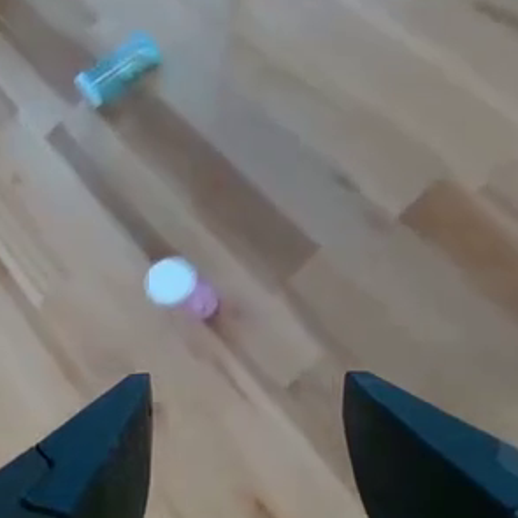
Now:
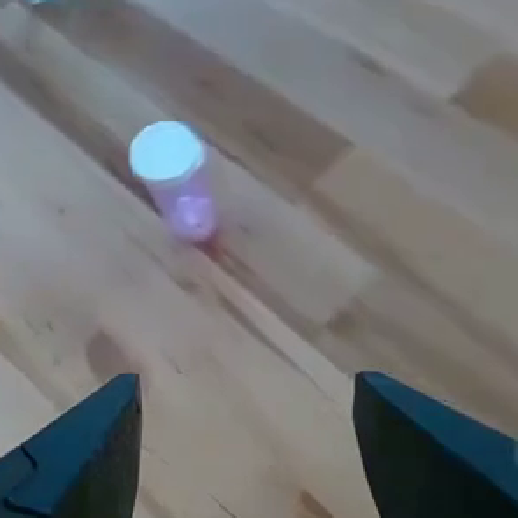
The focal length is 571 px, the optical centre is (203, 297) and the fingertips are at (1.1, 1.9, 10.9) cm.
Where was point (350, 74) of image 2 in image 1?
[327, 188]
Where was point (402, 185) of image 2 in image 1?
[352, 286]
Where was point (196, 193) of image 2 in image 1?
[203, 283]
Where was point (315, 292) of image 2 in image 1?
[280, 363]
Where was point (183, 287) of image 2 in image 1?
[192, 352]
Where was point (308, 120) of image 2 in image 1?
[290, 225]
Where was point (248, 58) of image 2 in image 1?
[253, 167]
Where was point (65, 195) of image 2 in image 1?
[117, 274]
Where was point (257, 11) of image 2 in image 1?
[263, 124]
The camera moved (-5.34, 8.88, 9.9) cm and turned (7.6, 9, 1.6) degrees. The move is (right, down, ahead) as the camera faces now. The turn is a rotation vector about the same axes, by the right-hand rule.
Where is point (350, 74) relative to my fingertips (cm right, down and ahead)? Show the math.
In image 1: (327, 188)
Lens distortion: small
With the camera's turn undone = (327, 188) rotated by (-7.6, -9, -1.6) degrees = (232, 265)
Disparity in y = 265 - 74 = 191 px
Pixels from centre = 265 - 297 = -32 px
Depth = (focal length * move down - pixels from centre * move ahead) / disparity = (571 * 8.88 - (-32) * 9.9) / 191 = (5070.48 - (-316.8)) / 191 = 5387.28 / 191 = 28.2 cm
Right of the camera = (x - centre x) * depth / focal length = (350 - 203) * 28.2 / 571 = 7.3 cm
Down from the camera = (y - centre y) * depth / focal length = (74 - 297) * 28.2 / 571 = -11.0 cm
From the fingertips = (right, down, depth) - fingertips = (7.3, -11.0, 28.2) - (1.1, 1.9, 10.9) = (6.2, -12.9, 17.3) cm
Between the fingers? no
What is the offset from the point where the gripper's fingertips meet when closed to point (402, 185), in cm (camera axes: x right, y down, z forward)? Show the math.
In image 1: (352, 286)
Lens distortion: small
With the camera's turn undone = (352, 286) rotated by (-7.6, -9, -1.6) degrees = (260, 359)
Disparity in y = 359 - 185 = 174 px
Pixels from centre = 359 - 297 = 62 px
Depth = (focal length * move down - pixels from centre * move ahead) / disparity = (571 * 8.88 - 62 * 9.9) / 174 = (5070.48 - 613.8) / 174 = 4456.68 / 174 = 25.6 cm
Right of the camera = (x - centre x) * depth / focal length = (402 - 203) * 25.6 / 571 = 8.9 cm
Down from the camera = (y - centre y) * depth / focal length = (185 - 297) * 25.6 / 571 = -5.0 cm
From the fingertips = (right, down, depth) - fingertips = (8.9, -5.0, 25.6) - (1.1, 1.9, 10.9) = (7.8, -6.9, 14.7) cm
Between the fingers? no
